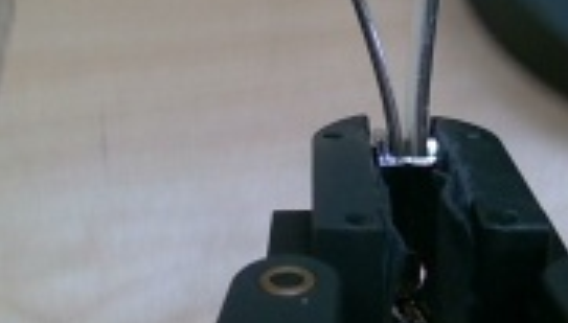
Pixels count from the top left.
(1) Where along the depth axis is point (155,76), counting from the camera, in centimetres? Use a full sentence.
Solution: From where the picture was taken, point (155,76) is about 21.4 cm away.
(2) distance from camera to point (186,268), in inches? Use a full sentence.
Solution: In this image, the depth of point (186,268) is roughly 7.6 in.
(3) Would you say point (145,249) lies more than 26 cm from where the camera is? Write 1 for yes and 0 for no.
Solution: 0
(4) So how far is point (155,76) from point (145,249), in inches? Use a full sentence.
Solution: The vector from point (155,76) to point (145,249) has a length of 2.1 in.
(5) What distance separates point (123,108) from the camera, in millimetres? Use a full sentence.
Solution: Relative to the camera, point (123,108) sits at a depth of 212 mm.
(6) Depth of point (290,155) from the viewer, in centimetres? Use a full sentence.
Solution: Point (290,155) is at a depth of 20.1 cm.
